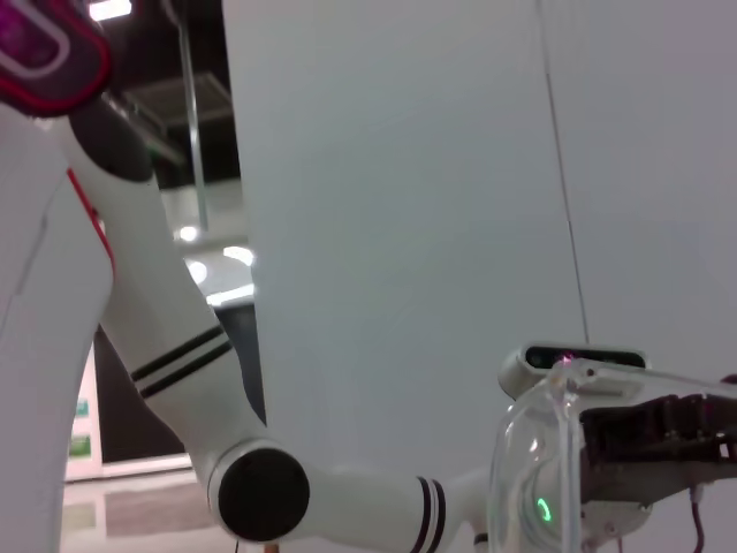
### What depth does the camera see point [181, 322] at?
The range from the camera to point [181, 322] is 46.8 cm.

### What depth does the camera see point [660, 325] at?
The range from the camera to point [660, 325] is 77.5 cm.

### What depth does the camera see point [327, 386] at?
The range from the camera to point [327, 386] is 82.1 cm.

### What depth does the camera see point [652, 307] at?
The range from the camera to point [652, 307] is 77.8 cm.

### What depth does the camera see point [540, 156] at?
The range from the camera to point [540, 156] is 81.3 cm.

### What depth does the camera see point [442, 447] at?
The range from the camera to point [442, 447] is 80.0 cm.

